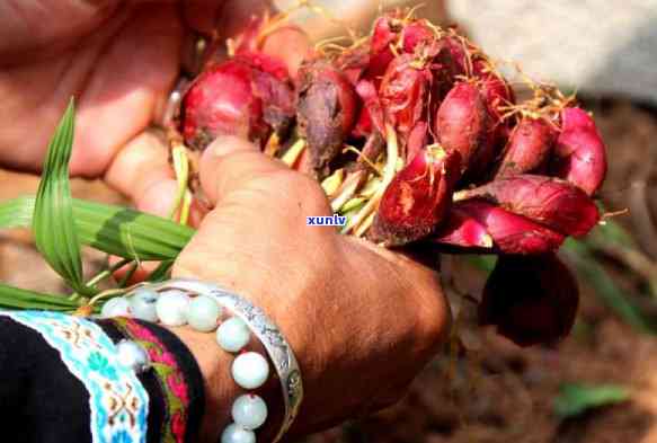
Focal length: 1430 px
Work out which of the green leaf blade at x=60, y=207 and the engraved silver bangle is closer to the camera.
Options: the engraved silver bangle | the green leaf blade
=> the engraved silver bangle
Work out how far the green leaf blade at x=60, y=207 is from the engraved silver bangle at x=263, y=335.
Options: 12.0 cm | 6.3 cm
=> 12.0 cm
